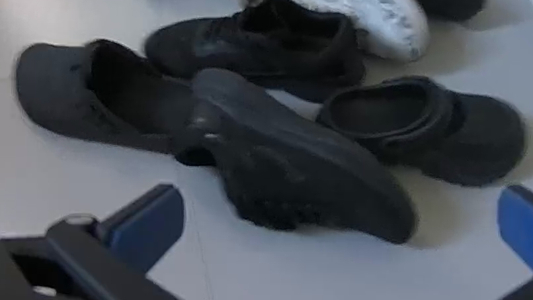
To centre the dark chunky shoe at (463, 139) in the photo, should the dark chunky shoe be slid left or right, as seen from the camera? Left.
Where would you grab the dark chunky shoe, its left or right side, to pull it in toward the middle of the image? Left.
